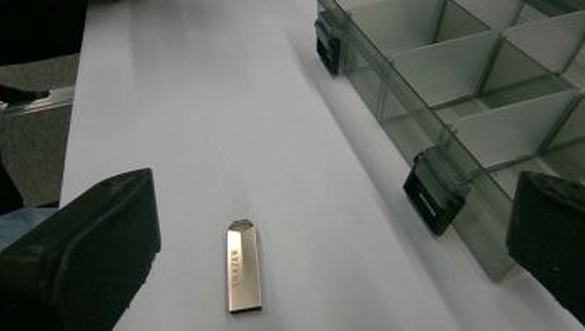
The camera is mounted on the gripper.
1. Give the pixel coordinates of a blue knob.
I can't tell, because I don't see any blue knob.
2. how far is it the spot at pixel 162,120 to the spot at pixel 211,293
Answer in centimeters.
11.1cm
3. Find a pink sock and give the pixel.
I don't see the pink sock anywhere in the frame.
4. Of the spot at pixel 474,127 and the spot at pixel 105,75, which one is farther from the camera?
The spot at pixel 105,75
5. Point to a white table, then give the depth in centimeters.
200,85, 23.1cm
